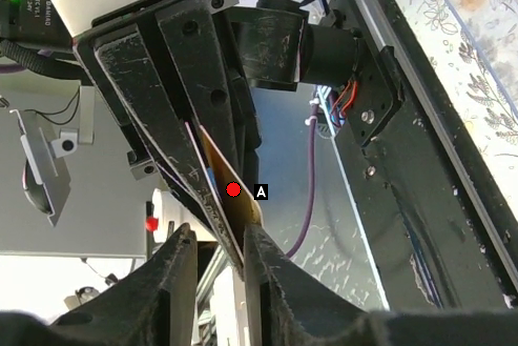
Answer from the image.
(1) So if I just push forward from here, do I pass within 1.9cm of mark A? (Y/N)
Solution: N.
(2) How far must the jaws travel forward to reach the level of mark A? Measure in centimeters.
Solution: 4.3cm.
